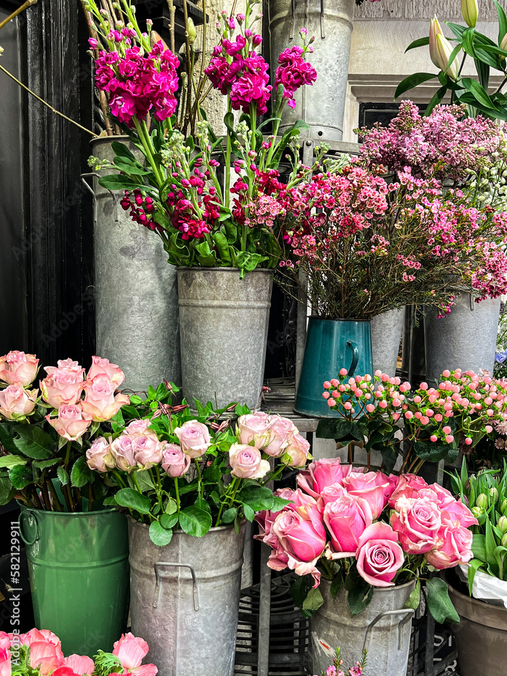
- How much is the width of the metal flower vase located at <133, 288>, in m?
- 0.15 m.
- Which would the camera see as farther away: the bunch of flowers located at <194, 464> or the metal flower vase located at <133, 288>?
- The metal flower vase.
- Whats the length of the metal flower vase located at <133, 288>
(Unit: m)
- 0.48 m.
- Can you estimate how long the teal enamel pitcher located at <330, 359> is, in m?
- 0.19 m.
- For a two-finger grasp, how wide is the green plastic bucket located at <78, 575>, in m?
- 0.17 m.
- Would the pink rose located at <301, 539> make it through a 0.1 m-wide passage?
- Yes.
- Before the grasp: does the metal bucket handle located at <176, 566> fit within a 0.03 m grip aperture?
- No.
